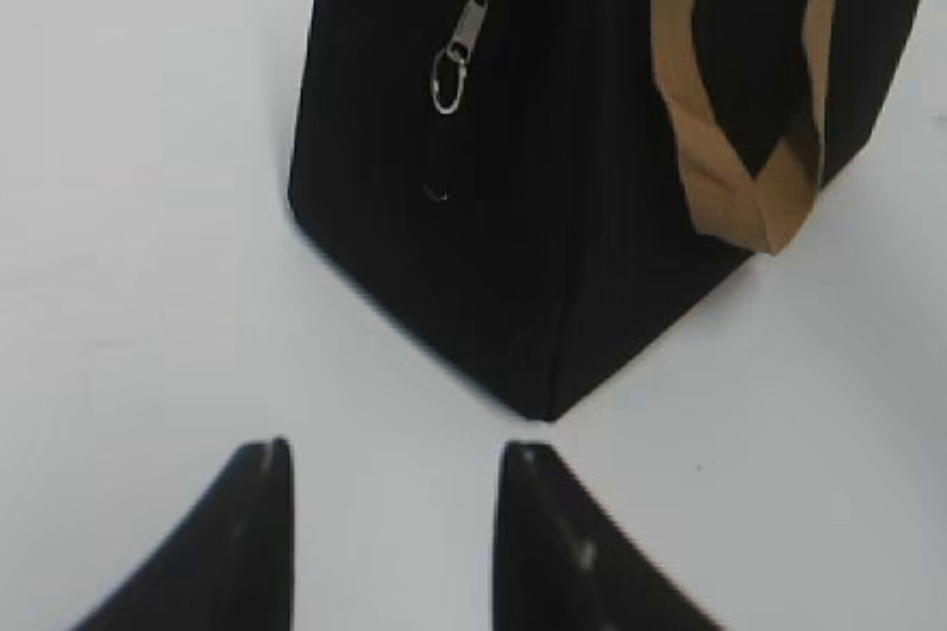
Q1. How far do I need to slide sideways to line up with the bag near (544,204)? Use a full sentence.
A1. The side offset from the fingertips to the bag near (544,204) works out to 48 millimeters to the right.

Q2. Along the gripper's pointing direction, how far is the fingertip plane from the bag near (544,204)? Use a full sentence.
A2. The axial distance from the jaws to the bag near (544,204) is 206 millimeters.

